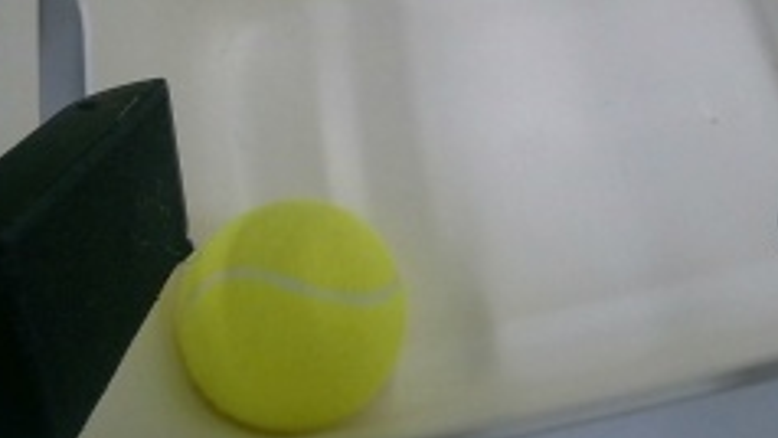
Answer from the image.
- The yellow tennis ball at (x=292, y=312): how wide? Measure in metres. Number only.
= 0.068
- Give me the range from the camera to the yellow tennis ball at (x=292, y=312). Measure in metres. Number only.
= 0.205
